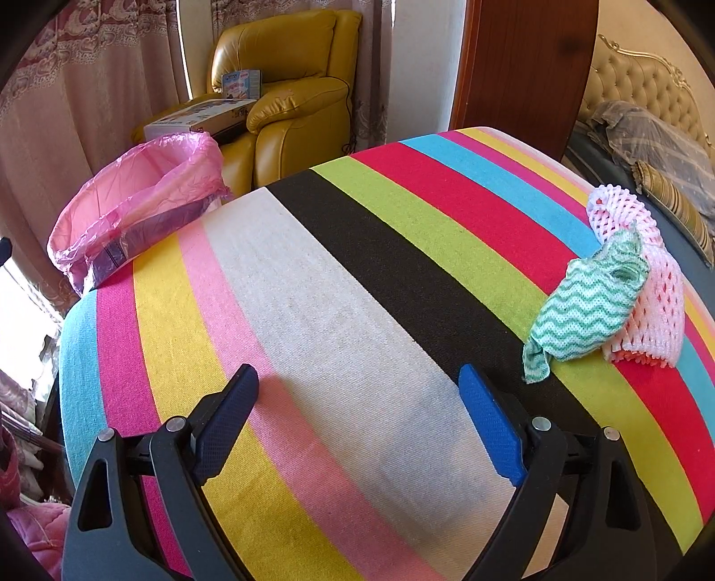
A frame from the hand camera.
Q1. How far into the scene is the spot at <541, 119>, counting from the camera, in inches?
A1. Somewhere near 15.5 inches.

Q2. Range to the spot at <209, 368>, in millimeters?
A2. Around 122 millimeters.

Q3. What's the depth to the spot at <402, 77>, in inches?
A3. About 40.3 inches from the camera.

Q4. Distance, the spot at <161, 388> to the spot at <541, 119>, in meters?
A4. Around 0.700 meters, point to point.

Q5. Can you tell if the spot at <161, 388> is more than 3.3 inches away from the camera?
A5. Yes

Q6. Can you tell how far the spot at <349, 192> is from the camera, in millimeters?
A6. About 209 millimeters.

